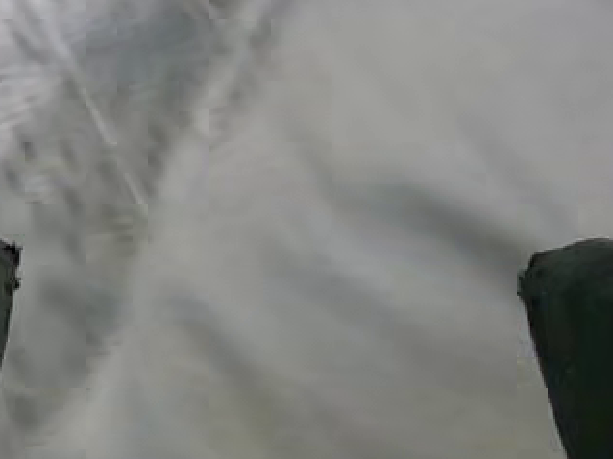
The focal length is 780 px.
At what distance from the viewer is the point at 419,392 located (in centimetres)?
16.0

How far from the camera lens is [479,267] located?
0.160 m

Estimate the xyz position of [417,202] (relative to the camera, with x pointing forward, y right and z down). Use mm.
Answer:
(170, 23, -6)

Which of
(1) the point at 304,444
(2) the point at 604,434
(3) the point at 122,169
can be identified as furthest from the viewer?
(3) the point at 122,169

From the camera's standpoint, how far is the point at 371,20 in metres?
0.223

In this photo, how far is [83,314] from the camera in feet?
0.864

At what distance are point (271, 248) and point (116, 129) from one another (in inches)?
6.60

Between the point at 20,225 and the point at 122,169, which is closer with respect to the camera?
the point at 20,225

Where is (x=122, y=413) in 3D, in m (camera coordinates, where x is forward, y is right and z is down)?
(0.195, -0.047, 0.047)

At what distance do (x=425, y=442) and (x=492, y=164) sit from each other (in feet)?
0.191

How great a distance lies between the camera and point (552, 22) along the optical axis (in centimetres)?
19.4

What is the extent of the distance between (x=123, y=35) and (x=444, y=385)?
27.6 cm

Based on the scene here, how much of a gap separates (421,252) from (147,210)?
0.163 metres

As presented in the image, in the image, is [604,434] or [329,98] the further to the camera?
[329,98]

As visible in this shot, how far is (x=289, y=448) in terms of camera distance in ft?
0.558

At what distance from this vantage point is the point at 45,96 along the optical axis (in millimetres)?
329

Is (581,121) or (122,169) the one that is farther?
(122,169)

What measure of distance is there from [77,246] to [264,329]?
0.418 ft

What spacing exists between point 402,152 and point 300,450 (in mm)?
69

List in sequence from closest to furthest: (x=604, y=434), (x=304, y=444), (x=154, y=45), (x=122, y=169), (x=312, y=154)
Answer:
1. (x=604, y=434)
2. (x=304, y=444)
3. (x=312, y=154)
4. (x=122, y=169)
5. (x=154, y=45)

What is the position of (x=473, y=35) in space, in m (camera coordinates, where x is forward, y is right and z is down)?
(0.200, 0.040, -0.048)

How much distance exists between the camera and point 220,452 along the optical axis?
0.178m

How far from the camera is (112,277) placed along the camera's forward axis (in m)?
0.277
